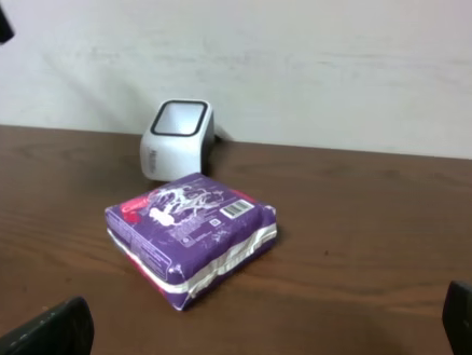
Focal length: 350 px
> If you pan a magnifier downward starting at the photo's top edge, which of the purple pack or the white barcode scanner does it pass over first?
the white barcode scanner
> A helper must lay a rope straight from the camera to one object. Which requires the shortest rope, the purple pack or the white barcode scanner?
the purple pack
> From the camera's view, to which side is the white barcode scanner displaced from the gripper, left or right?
left
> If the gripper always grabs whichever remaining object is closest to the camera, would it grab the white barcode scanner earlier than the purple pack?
no
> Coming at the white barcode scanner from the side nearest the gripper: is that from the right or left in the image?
right
